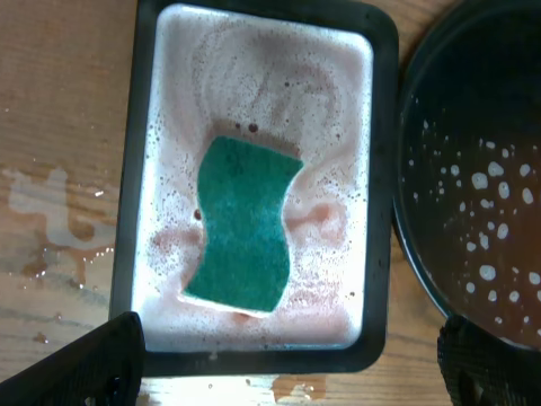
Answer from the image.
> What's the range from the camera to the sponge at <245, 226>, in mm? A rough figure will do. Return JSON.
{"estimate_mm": 267}
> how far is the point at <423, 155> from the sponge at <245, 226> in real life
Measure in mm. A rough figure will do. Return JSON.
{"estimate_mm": 167}
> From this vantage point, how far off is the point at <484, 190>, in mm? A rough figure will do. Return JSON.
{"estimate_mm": 317}
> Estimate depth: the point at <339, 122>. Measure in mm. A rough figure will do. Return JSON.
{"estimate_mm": 298}
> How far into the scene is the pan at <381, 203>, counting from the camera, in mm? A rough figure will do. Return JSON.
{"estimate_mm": 294}
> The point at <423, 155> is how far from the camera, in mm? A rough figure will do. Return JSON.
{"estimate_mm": 309}
